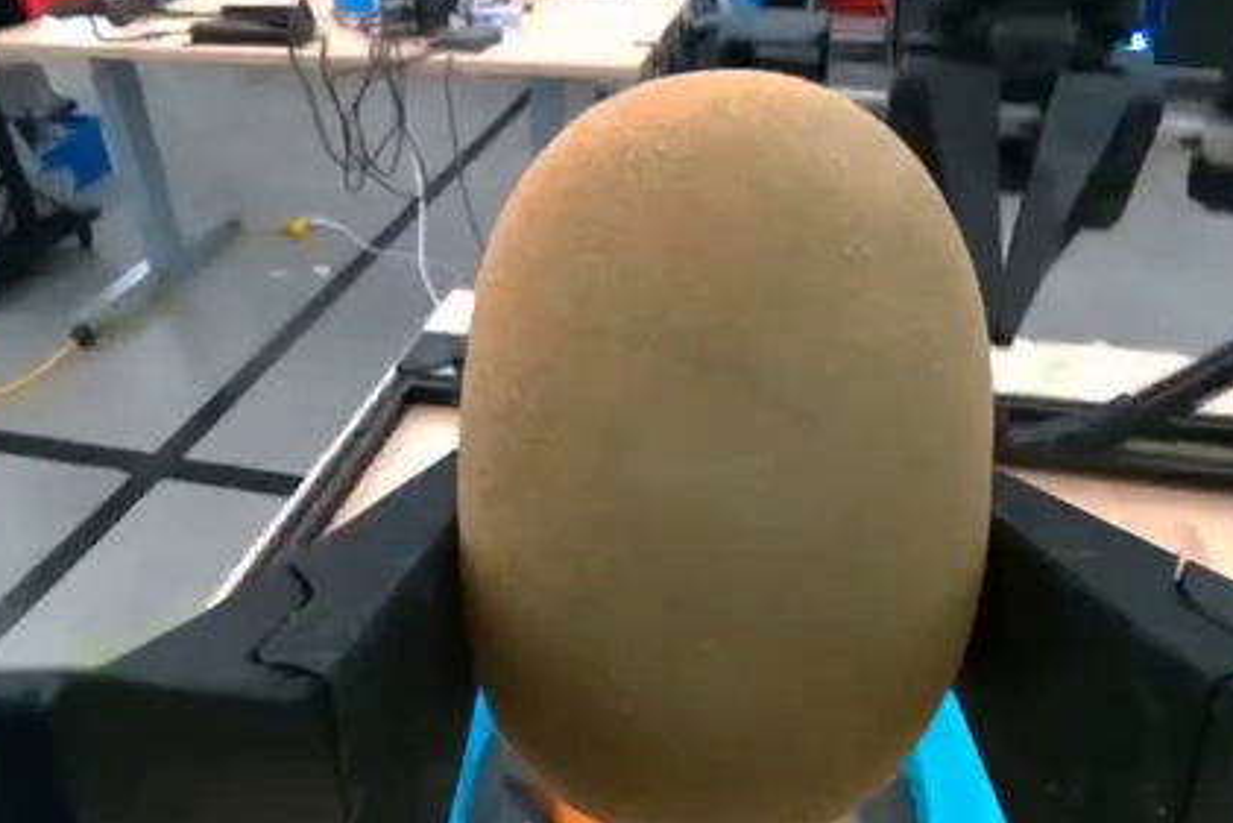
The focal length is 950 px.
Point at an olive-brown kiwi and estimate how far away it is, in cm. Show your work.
Location: (727, 405)
Endpoints: (461, 458), (988, 458)
Span in the image = 988 - 461 = 527 px
Real span ~ 4.4 cm
Depth = focal length * real span / span in the image = 950 * 4.4 / 527 = 7.9 cm
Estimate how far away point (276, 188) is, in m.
3.280
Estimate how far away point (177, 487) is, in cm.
198.2
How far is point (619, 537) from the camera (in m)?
0.073
